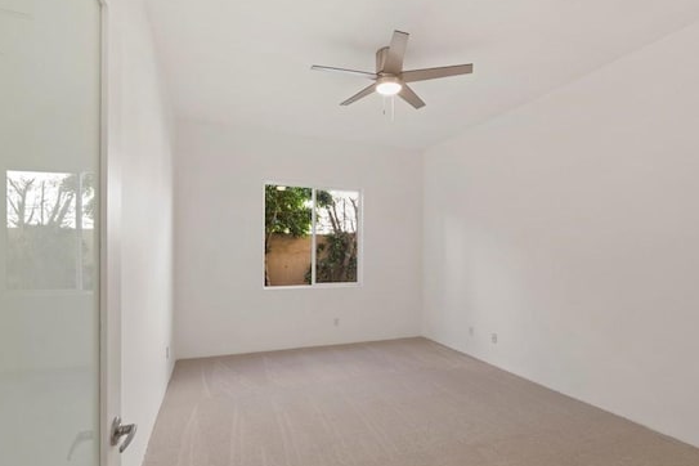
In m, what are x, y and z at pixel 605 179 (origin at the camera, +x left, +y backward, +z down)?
(-2.16, -2.99, -0.45)

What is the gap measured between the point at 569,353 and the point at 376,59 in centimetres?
309

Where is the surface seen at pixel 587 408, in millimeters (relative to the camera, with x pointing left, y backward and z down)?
(-2005, -2978, 1481)

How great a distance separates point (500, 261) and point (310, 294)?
95.3 inches

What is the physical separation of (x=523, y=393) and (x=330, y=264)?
2.83m

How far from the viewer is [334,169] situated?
16.2ft

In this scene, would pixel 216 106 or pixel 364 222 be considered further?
pixel 364 222

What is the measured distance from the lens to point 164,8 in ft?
7.16

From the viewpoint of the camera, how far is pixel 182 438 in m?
2.43

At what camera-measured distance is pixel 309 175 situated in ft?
15.7

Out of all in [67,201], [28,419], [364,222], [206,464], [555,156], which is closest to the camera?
[28,419]

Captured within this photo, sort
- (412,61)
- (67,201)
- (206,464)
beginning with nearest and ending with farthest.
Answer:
(67,201) < (206,464) < (412,61)

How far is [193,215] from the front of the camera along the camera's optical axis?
4207mm

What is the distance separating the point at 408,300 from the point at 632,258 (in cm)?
296

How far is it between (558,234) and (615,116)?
1.10 meters

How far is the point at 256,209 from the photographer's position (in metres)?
4.53

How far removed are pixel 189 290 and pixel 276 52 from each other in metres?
2.88

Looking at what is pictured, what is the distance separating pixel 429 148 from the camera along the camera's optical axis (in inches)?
209

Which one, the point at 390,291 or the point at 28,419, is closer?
the point at 28,419

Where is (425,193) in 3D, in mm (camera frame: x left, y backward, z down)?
(-1164, -5402, -602)

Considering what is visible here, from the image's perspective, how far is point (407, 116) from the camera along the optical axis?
4015mm

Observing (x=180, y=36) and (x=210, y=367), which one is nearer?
(x=180, y=36)

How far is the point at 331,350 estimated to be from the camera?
4.57 m
